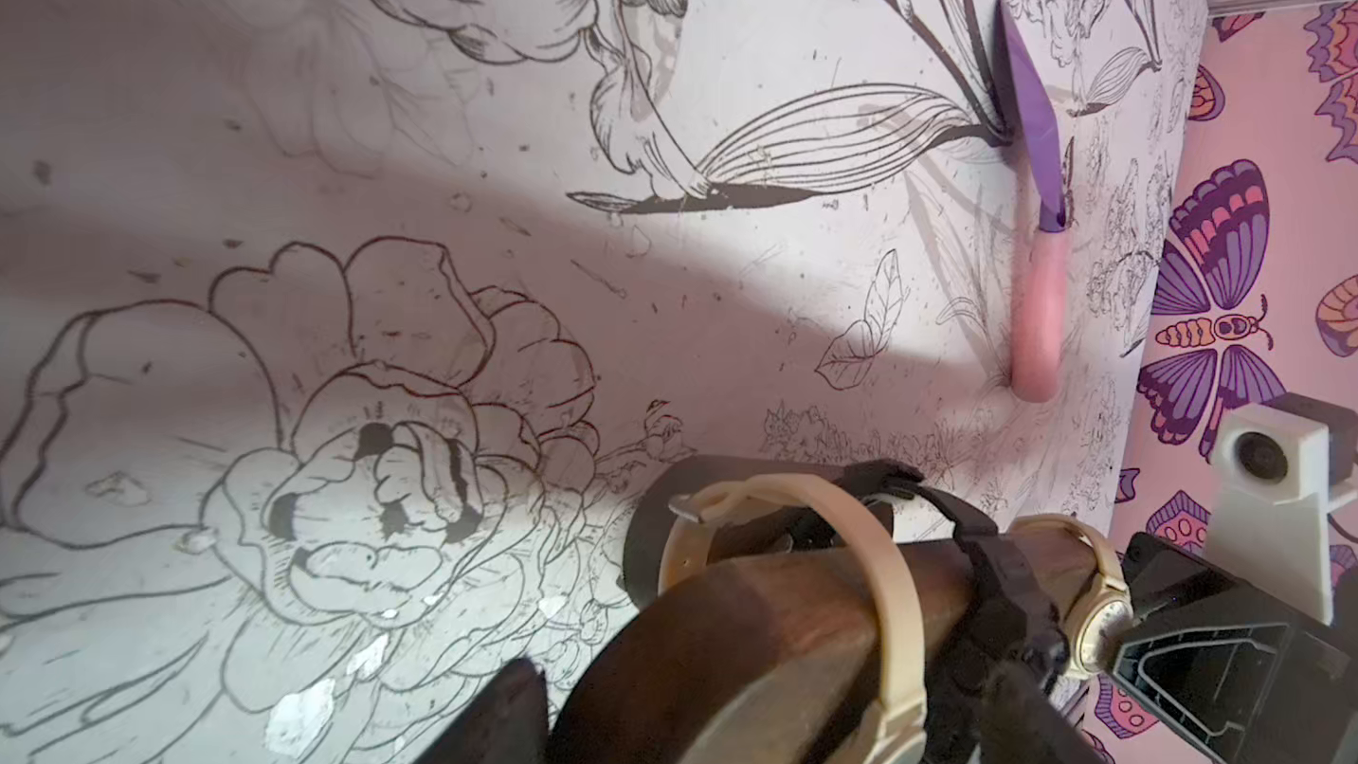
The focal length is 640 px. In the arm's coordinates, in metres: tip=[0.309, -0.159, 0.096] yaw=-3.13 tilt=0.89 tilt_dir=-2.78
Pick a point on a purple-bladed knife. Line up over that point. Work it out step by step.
Purple-bladed knife: at (1035, 117)
Where the gripper would land: (757, 689)
Error right in the picture ≈ 0.267 m
Error up in the picture ≈ 0.104 m
Picture right, in the arm's axes = (cos(yaw), sin(yaw)) = (cos(-3.13), sin(-3.13)) = (-1.000, -0.012)
Picture up, in the arm's axes = (-sin(yaw), cos(yaw)) = (0.012, -1.000)
Move = error right × picture right + error up × picture up = 0.267 × (-1.000, -0.012) + 0.104 × (0.012, -1.000) = (-0.266, -0.107) m
New position = tip + move = (0.309, -0.159) + (-0.266, -0.107) = (0.043, -0.266) m
Length of the move = √((-0.266)² + (-0.107)²) = 0.287 m
Lined up to begin with (within 0.02 m)? 0.287 ≥ 0.02, so no
